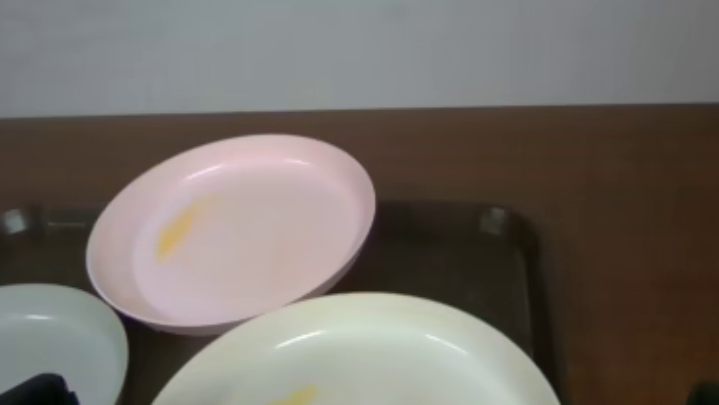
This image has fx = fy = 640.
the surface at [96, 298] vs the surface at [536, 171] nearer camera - The surface at [96, 298]
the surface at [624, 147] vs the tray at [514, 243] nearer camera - The tray at [514, 243]
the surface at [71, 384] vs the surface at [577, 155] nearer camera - The surface at [71, 384]
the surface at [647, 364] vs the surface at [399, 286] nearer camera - The surface at [647, 364]
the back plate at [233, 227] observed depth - 448 mm
